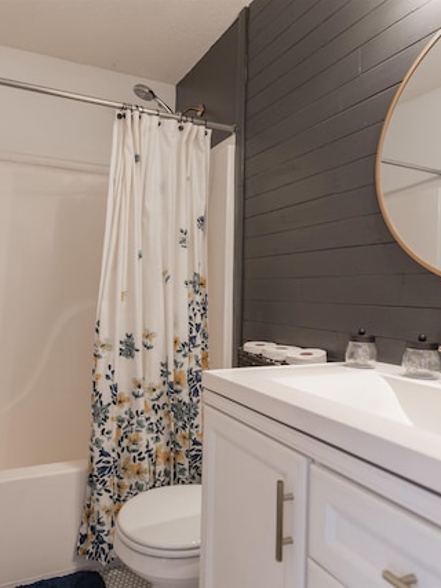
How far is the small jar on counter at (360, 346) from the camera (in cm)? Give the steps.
Endpoints: (362, 328), (362, 368)
Physical size ≈ 11.2 cm
Size in pixels = 368 − 328 = 40 px
Focal length ≈ 400 px
Depth = focal length × physical size ÷ size in pixels = 400 × 11.2 ÷ 40 = 112.0 cm
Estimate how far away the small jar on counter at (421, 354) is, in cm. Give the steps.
Endpoints: (421, 334), (421, 379)
Physical size ≈ 10.8 cm
Size in pixels = 379 − 334 = 45 px
Depth = focal length × physical size ÷ size in pixels = 400 × 10.8 ÷ 45 = 96.0 cm
